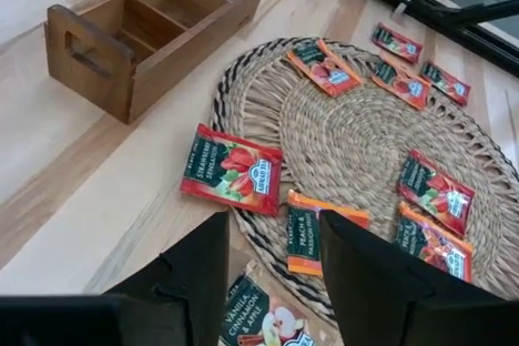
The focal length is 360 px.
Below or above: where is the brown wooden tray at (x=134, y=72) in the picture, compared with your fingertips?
In the picture, the brown wooden tray at (x=134, y=72) is above the fingertips.
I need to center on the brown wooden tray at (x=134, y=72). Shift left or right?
I'd say left.
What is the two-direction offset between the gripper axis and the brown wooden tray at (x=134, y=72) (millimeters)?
Move the gripper 84 mm left and 32 mm up.
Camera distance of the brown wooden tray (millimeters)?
Roughly 241 mm.
